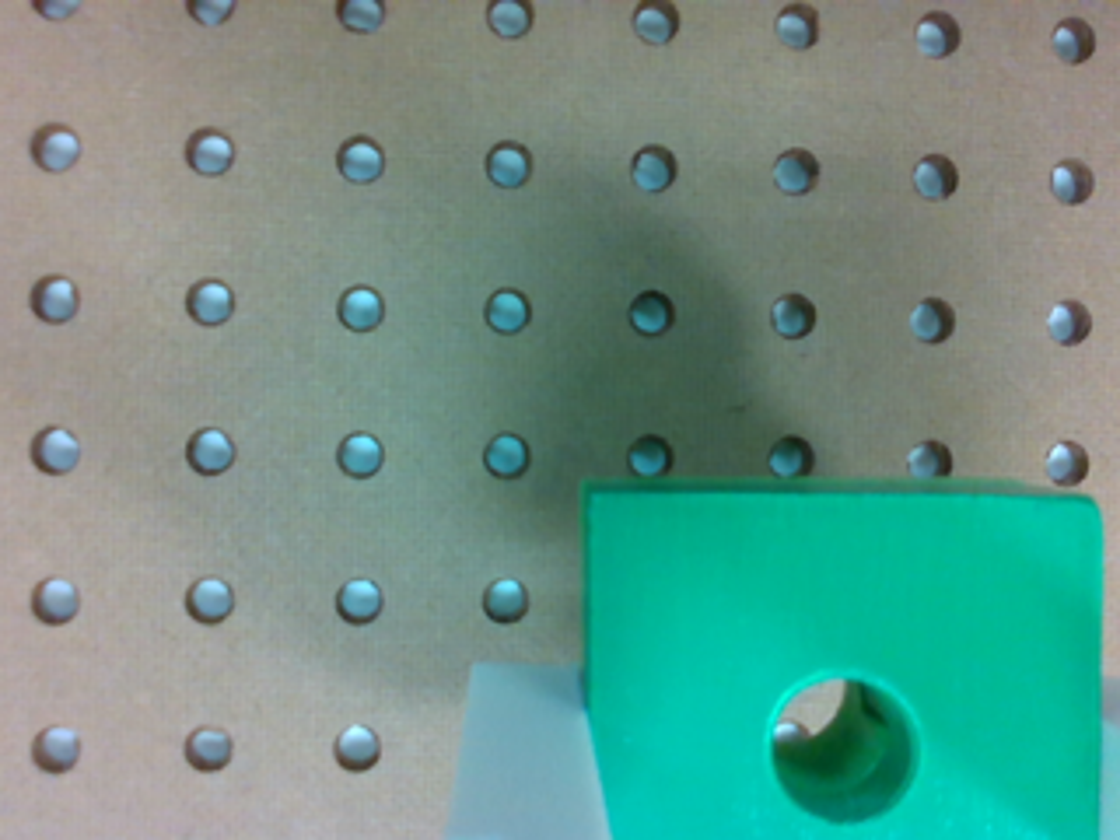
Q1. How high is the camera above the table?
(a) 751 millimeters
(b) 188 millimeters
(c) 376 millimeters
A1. (b) 188 millimeters

